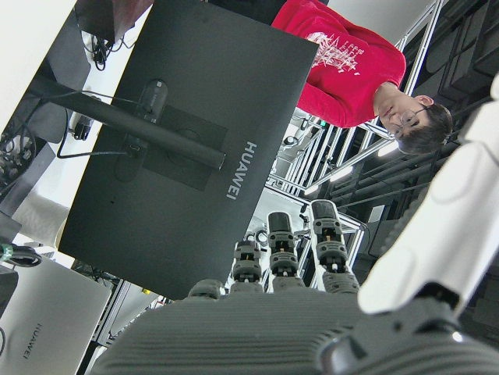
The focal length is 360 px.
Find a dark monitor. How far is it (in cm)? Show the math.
Position in the image: (158, 219)
Opposite edges: (133, 282), (238, 16)
Size in the image = √((238 − 133)² + (282 − 16)²) = 286 px
Real size ≈ 51.8 cm
Distance from the camera = focal length × real size ÷ size in the image = 360 × 51.8 ÷ 286 = 65.2 cm
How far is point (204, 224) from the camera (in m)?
0.645
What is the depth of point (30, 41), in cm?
42.4
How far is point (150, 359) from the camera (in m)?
0.076
